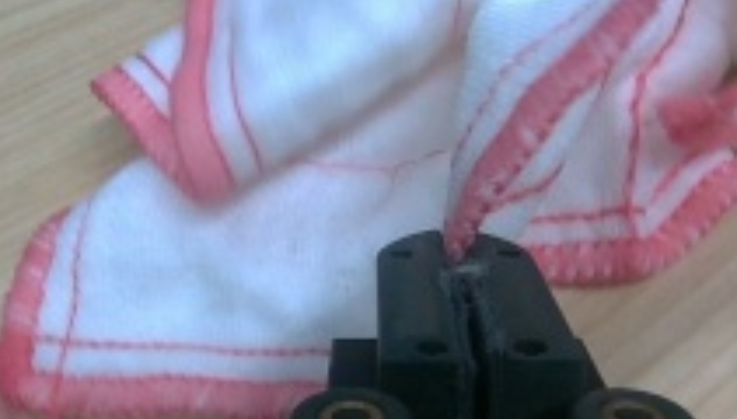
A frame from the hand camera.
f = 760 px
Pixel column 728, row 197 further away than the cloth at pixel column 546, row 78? Yep.
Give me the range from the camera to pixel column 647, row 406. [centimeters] 7.2 centimeters.
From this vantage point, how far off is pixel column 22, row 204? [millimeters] 148 millimeters.
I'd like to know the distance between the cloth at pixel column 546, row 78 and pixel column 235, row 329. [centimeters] My estimate is 5.8 centimeters.
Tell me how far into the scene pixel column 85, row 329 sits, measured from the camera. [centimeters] I'd say 12.1 centimeters.
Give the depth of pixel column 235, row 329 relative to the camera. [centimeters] Roughly 11.5 centimeters.
